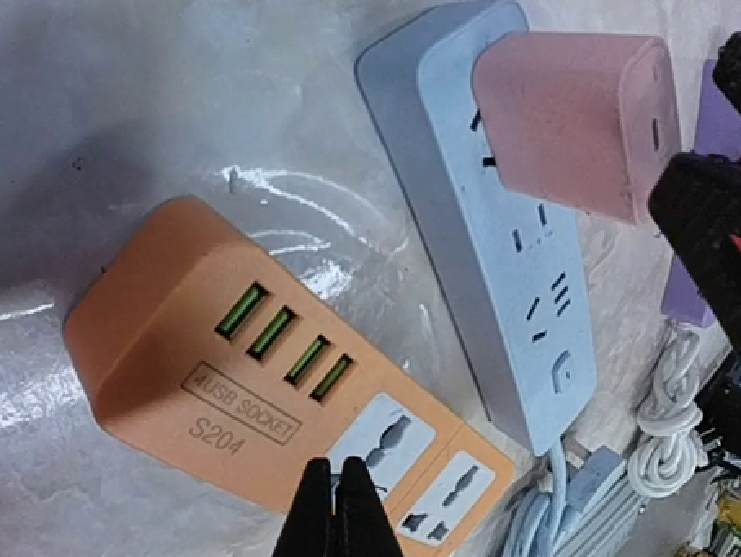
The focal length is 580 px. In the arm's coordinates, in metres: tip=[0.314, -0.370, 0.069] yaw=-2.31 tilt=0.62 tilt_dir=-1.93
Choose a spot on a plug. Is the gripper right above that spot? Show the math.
Plug: at (570, 120)
Spot straight below the gripper: (258, 406)
Offset right in the image: about 0.064 m
Offset up in the image: about 0.059 m
Image right, in the arm's axes = (cos(yaw), sin(yaw)) = (cos(-2.31), sin(-2.31)) = (-0.674, -0.739)
Image up, in the arm's axes = (-sin(yaw), cos(yaw)) = (0.739, -0.674)
Move = offset right * image right + offset up * image up = 0.064 * (-0.674, -0.739) + 0.059 * (0.739, -0.674) = (0.000, -0.087) m
New position = tip + move = (0.314, -0.370) + (0.000, -0.087) = (0.314, -0.457) m
Distance to move = sqrt(0.000^2 + (-0.087)^2) = 0.087 m
Lined up (within 0.02 m)? 0.087 >= 0.02, so no
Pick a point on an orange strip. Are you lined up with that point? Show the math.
Orange strip: at (278, 373)
Spot straight below the gripper: (258, 406)
Offset right in the image: about 0.005 m
Offset up in the image: about 0.007 m
Image right, in the arm's axes = (cos(yaw), sin(yaw)) = (cos(-2.31), sin(-2.31)) = (-0.674, -0.739)
Image up, in the arm's axes = (-sin(yaw), cos(yaw)) = (0.739, -0.674)
Move = offset right * image right + offset up * image up = 0.005 * (-0.674, -0.739) + 0.007 * (0.739, -0.674) = (0.002, -0.008) m
New position = tip + move = (0.314, -0.370) + (0.002, -0.008) = (0.316, -0.378) m
Distance to move = sqrt(0.002^2 + (-0.008)^2) = 0.008 m
Lined up (within 0.02 m)? 0.008 < 0.02, so yes
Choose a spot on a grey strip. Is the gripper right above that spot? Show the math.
Grey strip: at (488, 244)
Spot straight below the gripper: (258, 406)
Offset right in the image: about 0.073 m
Offset up in the image: about 0.021 m
Image right, in the arm's axes = (cos(yaw), sin(yaw)) = (cos(-2.31), sin(-2.31)) = (-0.674, -0.739)
Image up, in the arm's axes = (-sin(yaw), cos(yaw)) = (0.739, -0.674)
Move = offset right * image right + offset up * image up = 0.073 * (-0.674, -0.739) + 0.021 * (0.739, -0.674) = (-0.034, -0.068) m
New position = tip + move = (0.314, -0.370) + (-0.034, -0.068) = (0.280, -0.438) m
Distance to move = sqrt((-0.034)^2 + (-0.068)^2) = 0.076 m
Lined up (within 0.02 m)? 0.076 >= 0.02, so no
